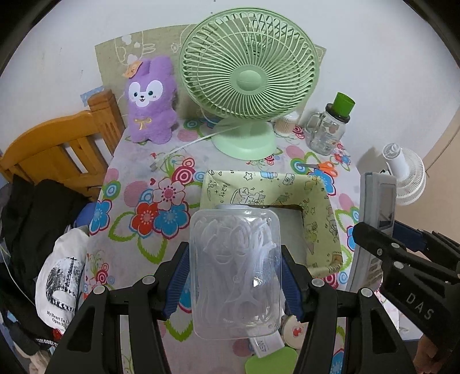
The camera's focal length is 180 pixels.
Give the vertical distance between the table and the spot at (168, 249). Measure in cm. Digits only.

0.0

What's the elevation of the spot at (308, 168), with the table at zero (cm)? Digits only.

0.0

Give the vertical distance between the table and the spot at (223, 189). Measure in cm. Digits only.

6.1

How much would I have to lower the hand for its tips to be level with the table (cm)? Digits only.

17.2

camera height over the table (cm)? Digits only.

30.2

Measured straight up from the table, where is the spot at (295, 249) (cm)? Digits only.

2.4

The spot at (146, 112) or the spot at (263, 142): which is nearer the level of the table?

spot at (263, 142)

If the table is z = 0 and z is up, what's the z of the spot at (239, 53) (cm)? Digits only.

25.2

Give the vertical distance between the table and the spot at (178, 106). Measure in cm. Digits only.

4.3

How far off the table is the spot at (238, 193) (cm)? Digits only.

5.9

